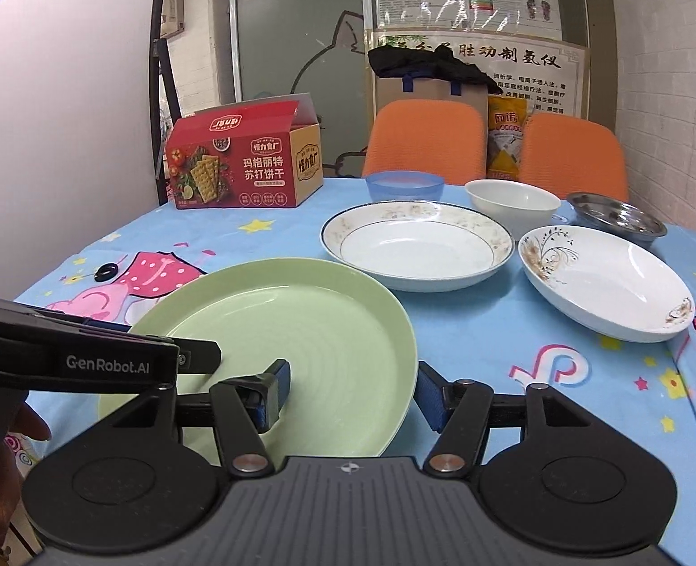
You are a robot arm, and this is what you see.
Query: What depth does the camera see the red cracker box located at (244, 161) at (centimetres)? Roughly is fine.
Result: 44
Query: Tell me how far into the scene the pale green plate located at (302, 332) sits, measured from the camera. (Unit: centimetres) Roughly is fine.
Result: 18
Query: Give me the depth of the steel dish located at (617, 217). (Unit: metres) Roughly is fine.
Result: 0.33
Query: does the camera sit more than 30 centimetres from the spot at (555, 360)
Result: No
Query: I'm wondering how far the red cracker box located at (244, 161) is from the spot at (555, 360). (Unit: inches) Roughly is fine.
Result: 17
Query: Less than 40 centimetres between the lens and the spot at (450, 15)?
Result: No
